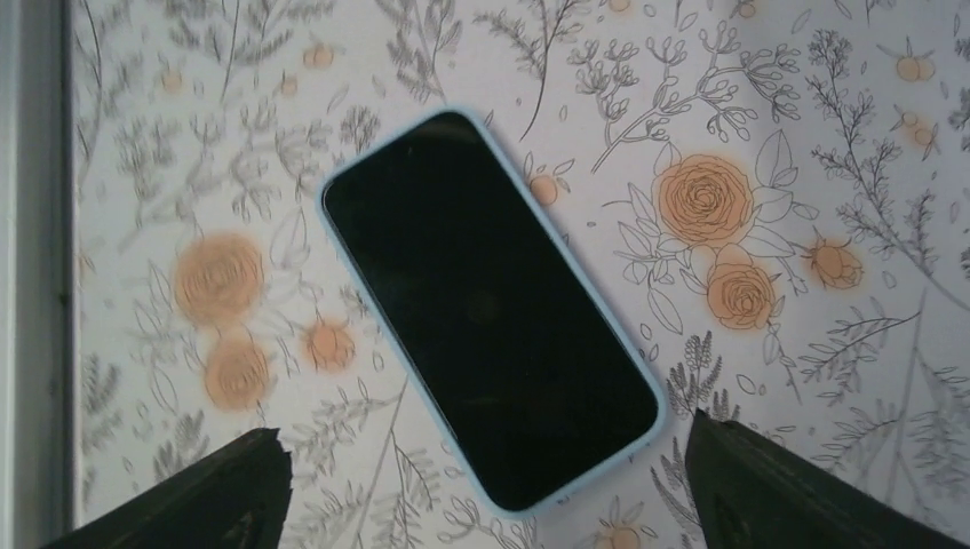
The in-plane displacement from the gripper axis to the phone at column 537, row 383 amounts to 1.4 cm right and 4.2 cm down.
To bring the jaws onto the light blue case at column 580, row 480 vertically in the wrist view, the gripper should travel 7.1 cm down.
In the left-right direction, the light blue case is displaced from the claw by 3.0 cm right.
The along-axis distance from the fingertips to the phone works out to 7.7 cm.
